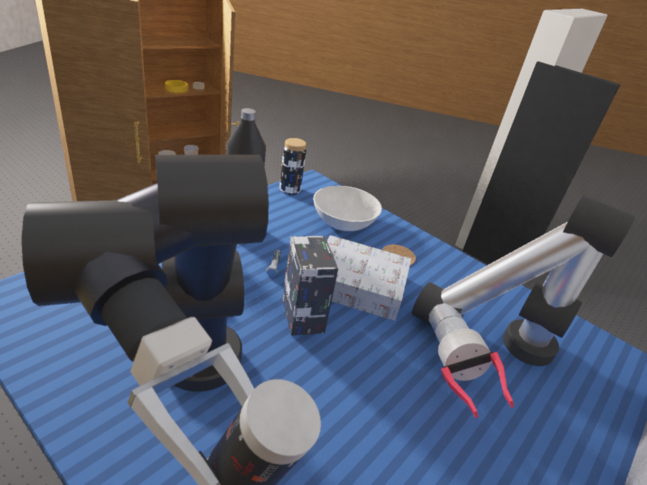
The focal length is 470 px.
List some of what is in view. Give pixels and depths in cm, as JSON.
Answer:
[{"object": "jar", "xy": [293, 166], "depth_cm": 130.8}, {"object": "bolt", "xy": [274, 264], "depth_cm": 105.7}, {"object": "bowl", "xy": [346, 207], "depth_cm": 132.7}, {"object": "box", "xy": [369, 277], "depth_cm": 100.7}]

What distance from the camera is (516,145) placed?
208.1 cm

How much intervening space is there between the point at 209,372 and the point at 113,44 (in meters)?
1.365

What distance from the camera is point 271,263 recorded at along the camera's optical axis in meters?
1.063

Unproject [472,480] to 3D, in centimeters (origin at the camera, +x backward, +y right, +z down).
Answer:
(-72.6, 23.1, 36.9)

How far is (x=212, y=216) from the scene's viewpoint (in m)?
0.501

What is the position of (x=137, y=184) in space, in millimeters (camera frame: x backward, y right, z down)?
(-1952, -773, -241)

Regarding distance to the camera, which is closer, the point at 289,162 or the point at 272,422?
the point at 272,422

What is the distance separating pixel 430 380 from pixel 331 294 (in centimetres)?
24.4

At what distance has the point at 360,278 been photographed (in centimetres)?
100.0

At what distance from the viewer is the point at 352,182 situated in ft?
9.546

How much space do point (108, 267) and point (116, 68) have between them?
149.9 cm

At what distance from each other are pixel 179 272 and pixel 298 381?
12.55 inches

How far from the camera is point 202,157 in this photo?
0.519 meters

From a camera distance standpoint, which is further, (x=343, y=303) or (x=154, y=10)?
(x=154, y=10)

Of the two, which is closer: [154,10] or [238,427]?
[238,427]

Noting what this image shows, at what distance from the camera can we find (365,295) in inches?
38.55

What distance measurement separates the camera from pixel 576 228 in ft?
2.642
